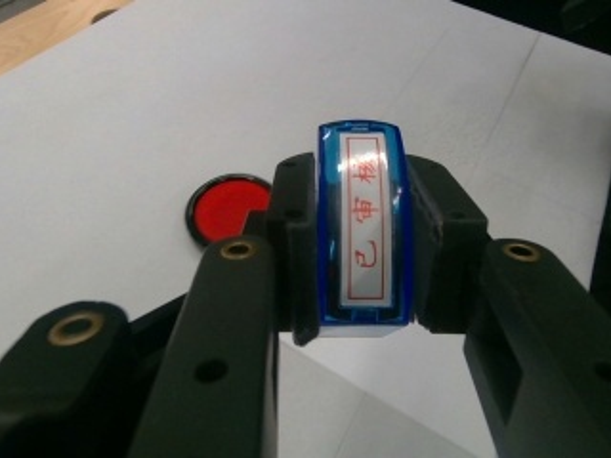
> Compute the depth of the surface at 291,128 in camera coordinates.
Somewhere near 35.4 centimeters.
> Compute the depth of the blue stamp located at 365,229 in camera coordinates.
Somewhere near 10.0 centimeters.
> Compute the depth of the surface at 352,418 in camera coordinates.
Somewhere near 22.9 centimeters.
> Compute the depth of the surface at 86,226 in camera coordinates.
Somewhere near 29.1 centimeters.
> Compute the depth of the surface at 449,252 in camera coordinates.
Somewhere near 8.5 centimeters.
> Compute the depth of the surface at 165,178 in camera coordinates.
Somewhere near 31.7 centimeters.
